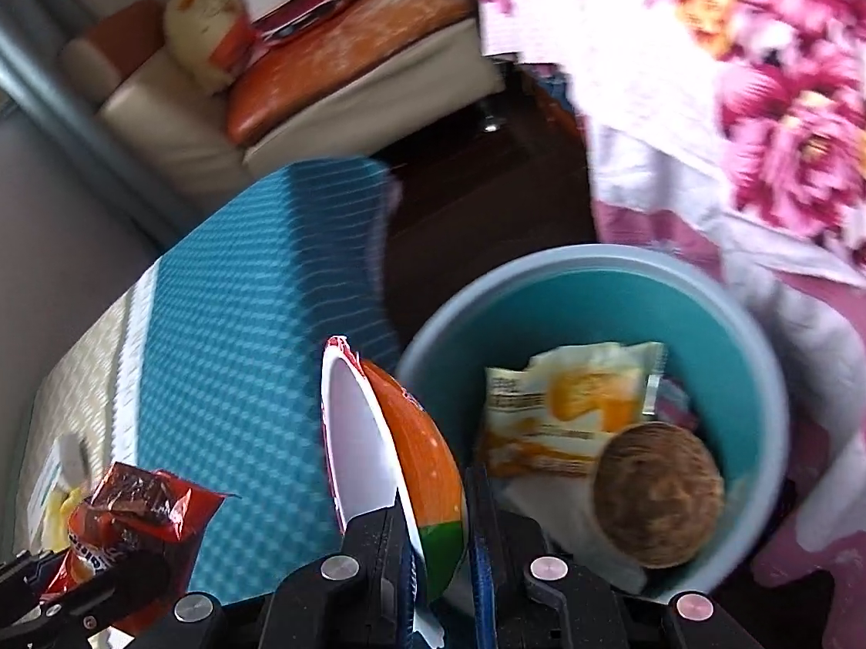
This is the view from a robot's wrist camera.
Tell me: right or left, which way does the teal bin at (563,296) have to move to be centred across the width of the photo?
Left.
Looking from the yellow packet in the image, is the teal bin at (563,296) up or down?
Up.
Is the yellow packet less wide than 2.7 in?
No.
